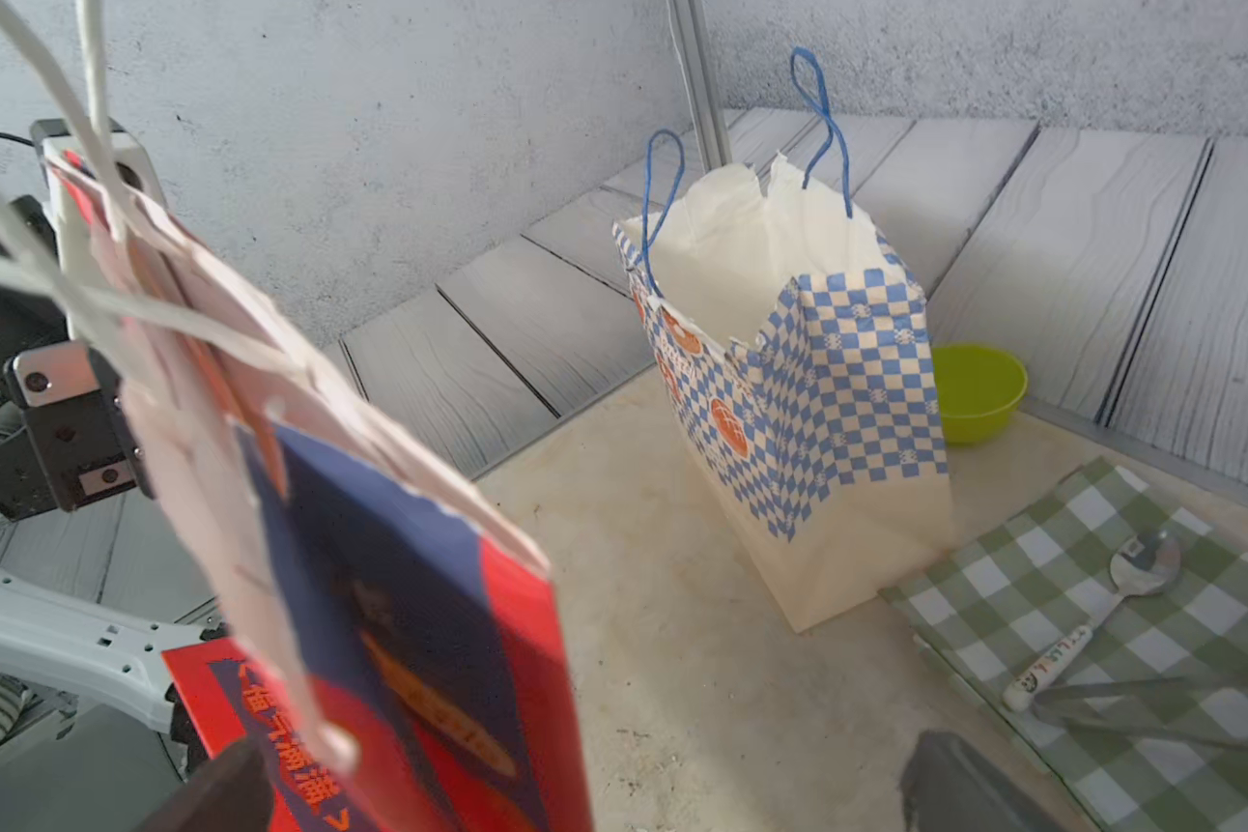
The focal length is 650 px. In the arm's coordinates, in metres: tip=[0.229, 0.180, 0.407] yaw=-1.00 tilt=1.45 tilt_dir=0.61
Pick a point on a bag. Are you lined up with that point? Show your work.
Bag: at (805, 406)
Going straight down, the gripper lands at: (602, 748)
Error right in the picture ≈ 0.085 m
Error up in the picture ≈ 0.322 m
Picture right, in the arm's axes = (cos(yaw), sin(yaw)) = (cos(-1.00), sin(-1.00)) = (0.540, -0.841)
Picture up, in the arm's axes = (-sin(yaw), cos(yaw)) = (0.841, 0.540)
Move = error right · picture right + error up · picture up = 0.085 · (0.540, -0.841) + 0.322 · (0.841, 0.540) = (0.317, 0.102) m
Target = tip + move = (0.229, 0.180) + (0.317, 0.102) = (0.546, 0.282) m
Length of the move = √(0.317² + 0.102²) = 0.333 m
Lined up (within 0.02 m)? 0.333 ≥ 0.02, so no
